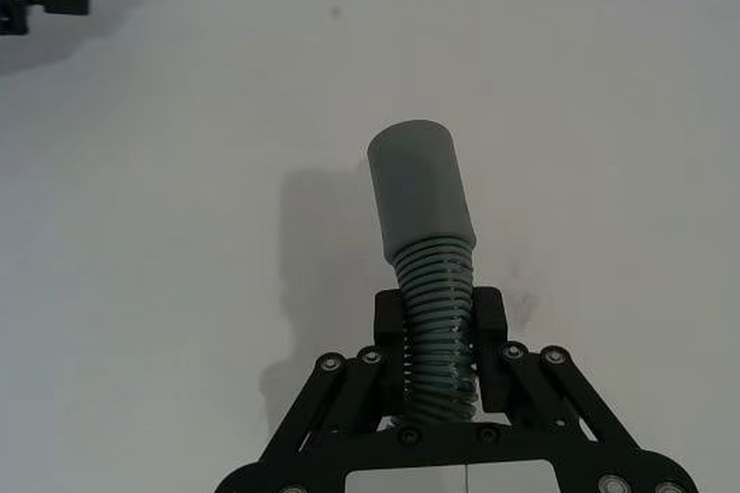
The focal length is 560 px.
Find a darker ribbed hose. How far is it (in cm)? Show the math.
Location: (439, 303)
Endpoints: (396, 276), (472, 267)
Apparent size = √((472 - 396)² + (276 - 267)²) = 77 px
Physical size ≈ 2.2 cm
Depth = focal length · physical size / apparent size = 560 · 2.2 / 77 = 16.0 cm
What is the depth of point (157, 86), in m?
0.201
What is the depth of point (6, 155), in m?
0.194
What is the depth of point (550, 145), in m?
0.190
